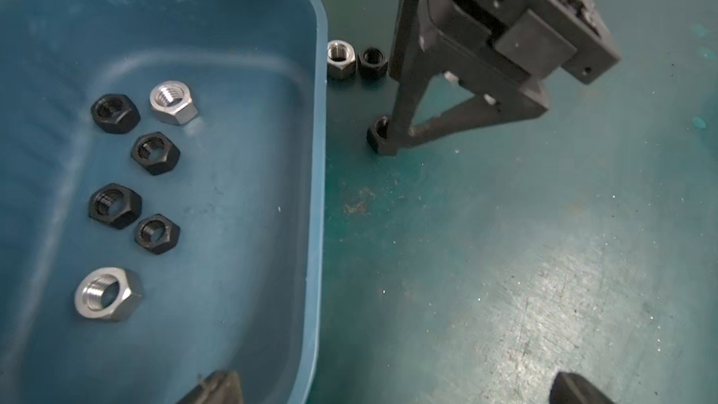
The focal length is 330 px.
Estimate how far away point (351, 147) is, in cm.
22.2
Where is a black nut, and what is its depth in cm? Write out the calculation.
Location: (156, 153)
Opposite edges: (138, 138), (173, 167)
Apparent size = sqrt((173 - 138)^2 + (167 - 138)^2) = 45 px
Physical size ≈ 2.5 cm
Distance from the camera = focal length * physical size / apparent size = 330 * 2.5 / 45 = 18.3 cm
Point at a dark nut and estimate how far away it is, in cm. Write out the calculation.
Location: (156, 233)
Opposite edges: (139, 223), (174, 245)
Apparent size = sqrt((174 - 139)^2 + (245 - 223)^2) = 41 px
Physical size ≈ 2.2 cm
Distance from the camera = focal length * physical size / apparent size = 330 * 2.2 / 41 = 17.7 cm
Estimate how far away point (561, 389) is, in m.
0.09
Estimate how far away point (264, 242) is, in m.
0.19
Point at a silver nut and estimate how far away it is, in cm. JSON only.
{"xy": [93, 305], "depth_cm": 16.4}
